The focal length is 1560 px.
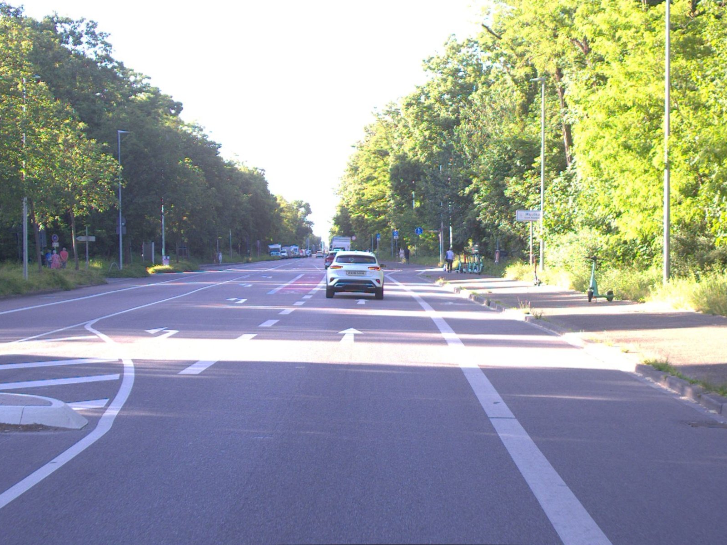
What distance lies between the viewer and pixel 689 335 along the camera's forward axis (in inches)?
976

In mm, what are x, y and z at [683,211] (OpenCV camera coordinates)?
(8139, -1543, 39483)

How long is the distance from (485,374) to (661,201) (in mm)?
25207

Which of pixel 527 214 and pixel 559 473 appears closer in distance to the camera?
pixel 559 473

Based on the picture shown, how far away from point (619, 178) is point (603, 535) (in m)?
41.9

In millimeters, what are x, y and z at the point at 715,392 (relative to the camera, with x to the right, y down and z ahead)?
(3622, 1223, 15956)

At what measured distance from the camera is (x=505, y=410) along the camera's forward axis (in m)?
15.1

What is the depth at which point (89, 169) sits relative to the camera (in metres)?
66.5

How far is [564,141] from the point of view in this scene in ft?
256

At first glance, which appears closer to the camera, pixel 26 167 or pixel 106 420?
pixel 106 420

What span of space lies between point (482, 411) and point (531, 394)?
200 cm

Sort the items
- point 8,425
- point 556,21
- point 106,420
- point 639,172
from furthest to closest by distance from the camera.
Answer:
point 556,21 → point 639,172 → point 106,420 → point 8,425

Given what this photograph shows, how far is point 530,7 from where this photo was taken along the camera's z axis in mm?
70967

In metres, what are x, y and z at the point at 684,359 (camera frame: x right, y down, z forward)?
(3.97, 1.07, 19.22)

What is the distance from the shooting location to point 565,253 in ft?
209

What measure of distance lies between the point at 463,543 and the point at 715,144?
1106 inches

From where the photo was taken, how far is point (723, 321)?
93.0 ft

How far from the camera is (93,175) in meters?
67.2

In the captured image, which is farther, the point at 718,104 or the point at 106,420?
the point at 718,104

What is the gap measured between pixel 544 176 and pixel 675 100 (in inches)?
1351

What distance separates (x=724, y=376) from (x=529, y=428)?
384 centimetres

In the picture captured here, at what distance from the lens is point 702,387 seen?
16592 mm

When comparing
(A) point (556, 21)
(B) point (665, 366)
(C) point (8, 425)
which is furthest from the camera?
(A) point (556, 21)
